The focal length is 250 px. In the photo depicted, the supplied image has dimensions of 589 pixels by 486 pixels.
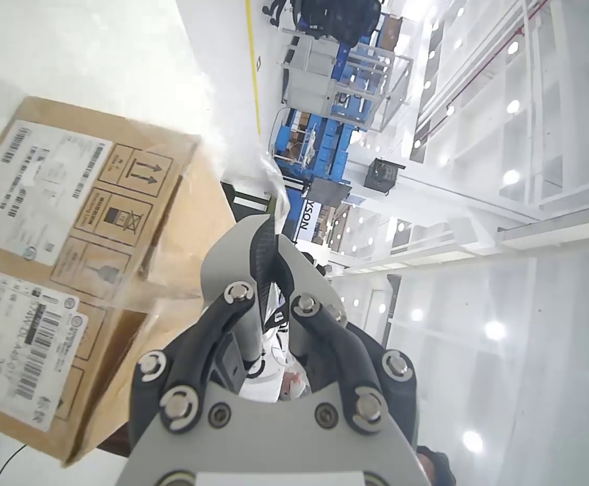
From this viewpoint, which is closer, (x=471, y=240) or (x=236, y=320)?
(x=236, y=320)

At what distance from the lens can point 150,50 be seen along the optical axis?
311 mm

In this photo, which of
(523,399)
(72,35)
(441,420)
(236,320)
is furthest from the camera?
(441,420)

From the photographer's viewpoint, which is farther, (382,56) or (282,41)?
(382,56)

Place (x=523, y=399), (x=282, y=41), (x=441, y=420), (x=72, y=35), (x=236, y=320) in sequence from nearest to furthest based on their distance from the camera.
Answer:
(x=236, y=320) → (x=72, y=35) → (x=282, y=41) → (x=523, y=399) → (x=441, y=420)

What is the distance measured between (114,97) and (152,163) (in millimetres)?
192

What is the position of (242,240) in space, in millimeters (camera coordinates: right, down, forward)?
(-24, -1, 114)

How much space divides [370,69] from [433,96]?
2.305 metres

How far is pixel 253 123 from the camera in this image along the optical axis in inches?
127.07

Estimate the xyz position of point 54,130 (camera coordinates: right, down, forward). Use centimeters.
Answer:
(-19.2, -9.0, 17.6)

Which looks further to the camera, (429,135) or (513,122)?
(429,135)

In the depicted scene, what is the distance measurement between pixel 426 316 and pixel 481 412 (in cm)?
192.2

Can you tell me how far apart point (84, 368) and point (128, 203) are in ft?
0.371

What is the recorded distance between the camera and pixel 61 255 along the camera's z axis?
0.526ft

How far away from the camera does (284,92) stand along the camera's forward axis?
4494mm

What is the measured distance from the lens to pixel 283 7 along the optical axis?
7.905 ft

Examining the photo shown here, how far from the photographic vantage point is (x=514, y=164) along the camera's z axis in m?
4.429

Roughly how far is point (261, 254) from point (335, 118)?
5177mm

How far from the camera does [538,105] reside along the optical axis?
3886 mm

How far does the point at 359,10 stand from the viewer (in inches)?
86.44

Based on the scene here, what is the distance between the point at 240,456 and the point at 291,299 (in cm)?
5.4

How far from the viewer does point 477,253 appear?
4.920 metres

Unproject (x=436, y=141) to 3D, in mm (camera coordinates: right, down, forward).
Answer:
(3138, -2241, 5624)
